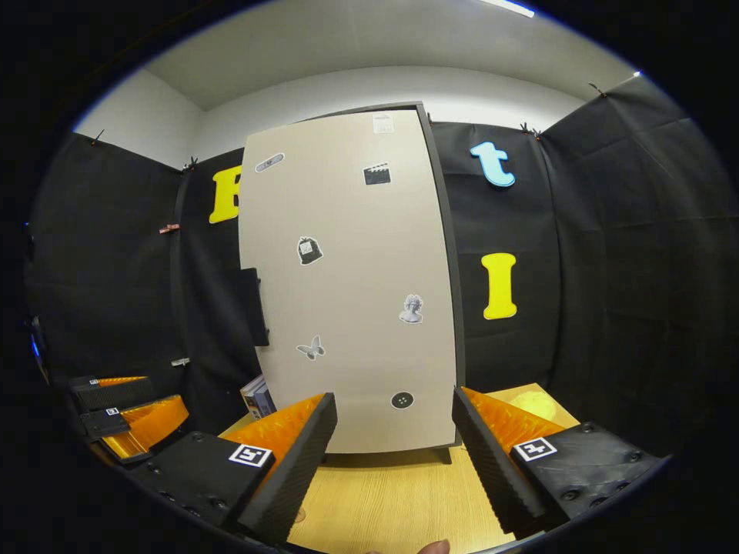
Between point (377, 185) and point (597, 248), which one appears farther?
point (597, 248)

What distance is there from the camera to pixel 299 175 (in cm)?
11.5

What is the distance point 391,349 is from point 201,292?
1.215 feet

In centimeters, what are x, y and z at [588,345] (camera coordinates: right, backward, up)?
(25.9, -19.6, -9.1)

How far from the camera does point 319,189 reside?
114 mm

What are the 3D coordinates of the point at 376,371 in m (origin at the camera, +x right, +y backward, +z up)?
(0.003, -0.113, -0.052)

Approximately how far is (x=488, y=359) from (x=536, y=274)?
13.8 cm

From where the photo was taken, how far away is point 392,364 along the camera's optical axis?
0.368ft

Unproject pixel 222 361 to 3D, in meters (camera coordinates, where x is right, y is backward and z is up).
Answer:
(-0.256, -0.347, -0.160)

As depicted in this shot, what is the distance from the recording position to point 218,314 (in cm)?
33.9

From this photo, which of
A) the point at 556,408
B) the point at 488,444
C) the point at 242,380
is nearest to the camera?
the point at 488,444

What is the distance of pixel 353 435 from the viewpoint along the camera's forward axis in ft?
0.381

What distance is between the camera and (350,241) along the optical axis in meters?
0.113

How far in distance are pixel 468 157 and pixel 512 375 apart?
1.097ft

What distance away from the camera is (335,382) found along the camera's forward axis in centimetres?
11.6

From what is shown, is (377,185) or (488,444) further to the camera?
(377,185)

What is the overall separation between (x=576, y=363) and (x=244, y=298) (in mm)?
355

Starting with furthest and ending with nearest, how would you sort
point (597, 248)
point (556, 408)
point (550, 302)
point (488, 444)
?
point (550, 302)
point (597, 248)
point (556, 408)
point (488, 444)

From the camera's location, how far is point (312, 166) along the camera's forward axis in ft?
0.376

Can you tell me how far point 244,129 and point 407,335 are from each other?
0.489 meters

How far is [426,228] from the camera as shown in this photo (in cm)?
10.9

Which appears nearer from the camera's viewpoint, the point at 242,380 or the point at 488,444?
the point at 488,444

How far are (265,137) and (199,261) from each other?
1.037 ft
